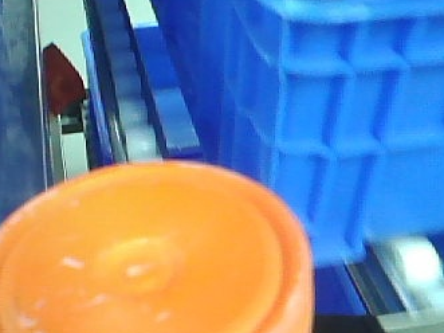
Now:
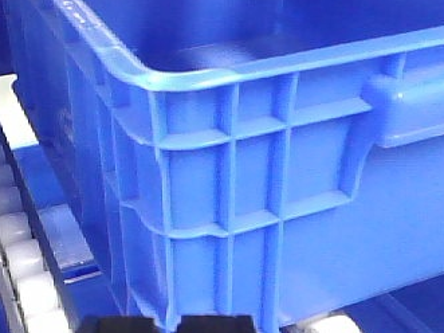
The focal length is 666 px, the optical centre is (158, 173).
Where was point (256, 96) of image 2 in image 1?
[383, 30]
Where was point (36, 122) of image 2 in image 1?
[162, 15]
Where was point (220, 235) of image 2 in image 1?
[326, 157]
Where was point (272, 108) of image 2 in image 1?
[397, 42]
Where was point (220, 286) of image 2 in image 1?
[316, 199]
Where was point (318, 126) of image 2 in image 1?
[437, 68]
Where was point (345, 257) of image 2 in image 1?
[438, 189]
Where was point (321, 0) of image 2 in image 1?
out of view
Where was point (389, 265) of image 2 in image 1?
out of view
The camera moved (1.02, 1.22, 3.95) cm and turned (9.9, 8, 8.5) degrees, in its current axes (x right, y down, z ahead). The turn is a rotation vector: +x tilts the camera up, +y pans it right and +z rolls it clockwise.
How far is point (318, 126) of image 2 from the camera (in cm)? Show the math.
Same point in image 1: (437, 68)
Lens distortion: small
Without the rotation = (437, 68) rotated by (-9.9, -8, -8.5) degrees = (321, 155)
Parallax in y = 155 - 126 = 29 px
Pixels from centre = 155 - 173 = -18 px
Depth = (focal length * move down - pixels from centre * move ahead) / parallax = (666 * 1.22 - (-18) * 3.95) / 29 = (812.52 - (-71.1)) / 29 = 883.62 / 29 = 30.5 cm
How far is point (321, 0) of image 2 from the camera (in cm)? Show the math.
Same point in image 1: out of view, so can't triangulate
Depth by eye ~ 65.8 cm
